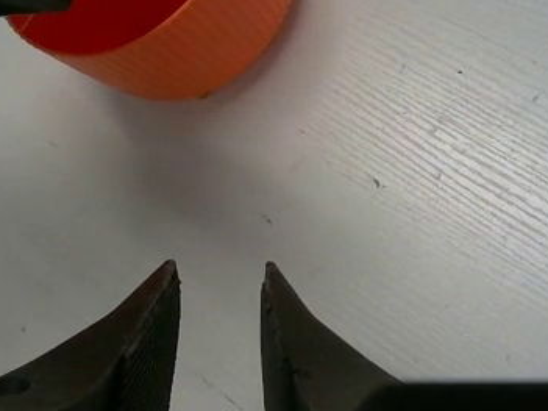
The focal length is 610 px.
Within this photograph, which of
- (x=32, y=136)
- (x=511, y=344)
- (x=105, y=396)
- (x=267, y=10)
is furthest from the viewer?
(x=32, y=136)

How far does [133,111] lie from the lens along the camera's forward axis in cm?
37.8

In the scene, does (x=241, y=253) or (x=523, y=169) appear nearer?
(x=523, y=169)

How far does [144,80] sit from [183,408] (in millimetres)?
177

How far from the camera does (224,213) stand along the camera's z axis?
0.343 meters

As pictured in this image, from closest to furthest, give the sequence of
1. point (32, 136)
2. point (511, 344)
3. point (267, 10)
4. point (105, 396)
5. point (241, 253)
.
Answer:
point (105, 396), point (511, 344), point (267, 10), point (241, 253), point (32, 136)

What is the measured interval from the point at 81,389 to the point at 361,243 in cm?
24.9

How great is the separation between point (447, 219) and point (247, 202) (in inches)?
4.20

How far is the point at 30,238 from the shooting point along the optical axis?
391mm

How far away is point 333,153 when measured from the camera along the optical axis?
326 millimetres

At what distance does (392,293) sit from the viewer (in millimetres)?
303

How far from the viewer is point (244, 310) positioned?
33.0 cm

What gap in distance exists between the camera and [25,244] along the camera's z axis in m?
0.392

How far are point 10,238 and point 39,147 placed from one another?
0.063 meters

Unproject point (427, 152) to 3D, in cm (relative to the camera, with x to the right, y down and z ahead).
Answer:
(7.6, -2.6, 30.9)

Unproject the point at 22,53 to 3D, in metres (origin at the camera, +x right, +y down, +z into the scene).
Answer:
(-0.177, -0.106, 0.420)

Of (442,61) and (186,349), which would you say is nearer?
(442,61)

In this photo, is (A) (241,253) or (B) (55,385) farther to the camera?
(A) (241,253)

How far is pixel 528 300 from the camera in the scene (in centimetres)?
28.2

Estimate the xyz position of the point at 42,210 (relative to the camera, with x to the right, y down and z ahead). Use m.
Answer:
(-0.150, 0.003, 0.391)

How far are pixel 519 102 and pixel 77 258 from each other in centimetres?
26.5

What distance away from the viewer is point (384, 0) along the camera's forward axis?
0.330 meters

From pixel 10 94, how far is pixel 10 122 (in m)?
0.021
